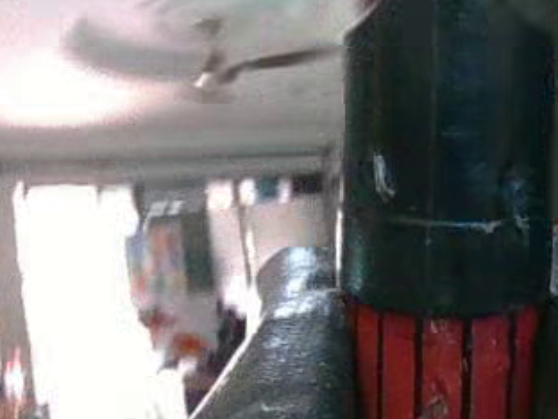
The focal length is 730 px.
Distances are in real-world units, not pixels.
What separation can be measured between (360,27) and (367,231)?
19mm

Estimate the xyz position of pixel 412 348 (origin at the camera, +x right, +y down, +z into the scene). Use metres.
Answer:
(0.013, 0.013, 0.069)

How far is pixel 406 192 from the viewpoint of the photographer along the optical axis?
0.067m

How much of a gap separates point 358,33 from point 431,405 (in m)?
0.037

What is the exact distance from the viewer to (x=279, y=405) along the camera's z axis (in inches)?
2.47

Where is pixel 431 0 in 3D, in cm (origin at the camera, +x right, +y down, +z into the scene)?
(1.4, -1.8, 6.4)

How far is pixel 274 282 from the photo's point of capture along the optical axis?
8.6 centimetres

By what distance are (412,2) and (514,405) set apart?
4.0cm

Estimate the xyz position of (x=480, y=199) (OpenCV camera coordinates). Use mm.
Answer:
(19, -1, 66)

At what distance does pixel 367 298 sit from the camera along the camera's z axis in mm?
71

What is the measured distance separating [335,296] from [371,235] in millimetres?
12

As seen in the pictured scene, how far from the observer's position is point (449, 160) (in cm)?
6.6

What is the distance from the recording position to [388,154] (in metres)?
0.068

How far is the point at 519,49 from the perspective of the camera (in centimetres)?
6.6

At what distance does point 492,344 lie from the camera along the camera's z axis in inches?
2.67

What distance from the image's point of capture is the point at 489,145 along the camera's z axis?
0.066 metres

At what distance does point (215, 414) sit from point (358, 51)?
0.118ft
